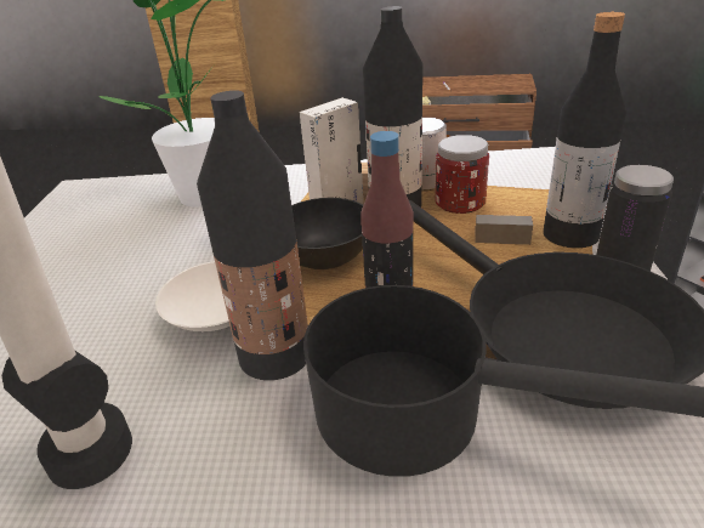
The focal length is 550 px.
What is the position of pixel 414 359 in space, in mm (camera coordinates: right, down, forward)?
(70, 108, 628)

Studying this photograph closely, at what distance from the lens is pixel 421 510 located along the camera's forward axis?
482 millimetres

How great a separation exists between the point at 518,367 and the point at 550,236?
1.276ft

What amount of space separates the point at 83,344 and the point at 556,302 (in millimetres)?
601

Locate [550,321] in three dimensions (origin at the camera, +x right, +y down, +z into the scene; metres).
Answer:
(0.233, 0.067, 0.670)

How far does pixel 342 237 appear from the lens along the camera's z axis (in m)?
0.85

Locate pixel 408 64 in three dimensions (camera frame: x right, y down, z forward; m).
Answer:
(0.079, -0.282, 0.781)

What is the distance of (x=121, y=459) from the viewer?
1.726 ft

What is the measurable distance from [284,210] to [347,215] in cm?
32.8

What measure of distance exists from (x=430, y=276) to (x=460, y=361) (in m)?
0.20

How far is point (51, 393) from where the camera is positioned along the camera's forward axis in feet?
1.47

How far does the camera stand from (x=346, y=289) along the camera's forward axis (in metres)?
0.75

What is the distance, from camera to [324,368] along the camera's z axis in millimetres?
596

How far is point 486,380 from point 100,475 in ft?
1.21

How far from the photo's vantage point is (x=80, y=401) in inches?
18.63

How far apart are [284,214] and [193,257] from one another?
1.212 ft

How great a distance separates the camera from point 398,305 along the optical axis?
60.5 centimetres

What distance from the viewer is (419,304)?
59.6 cm
